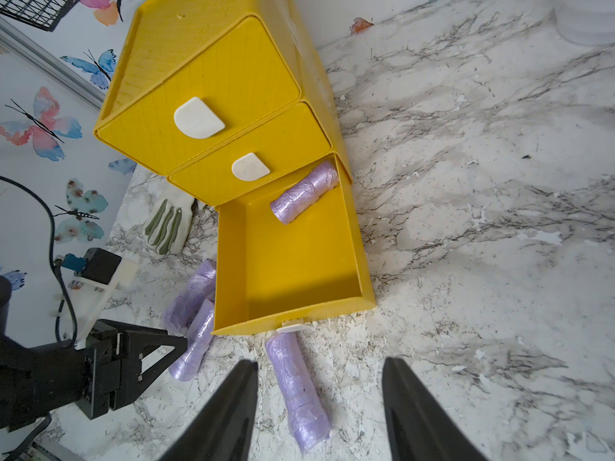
Prompt: depth from camera for the purple roll at (309, 425)
1. 24.8 cm
2. 40.6 cm
3. 15.1 cm
Response: 1.

Prompt: how far is the purple roll at (309, 425) off the gripper centerline, left or right?
Response: 0.4 cm left

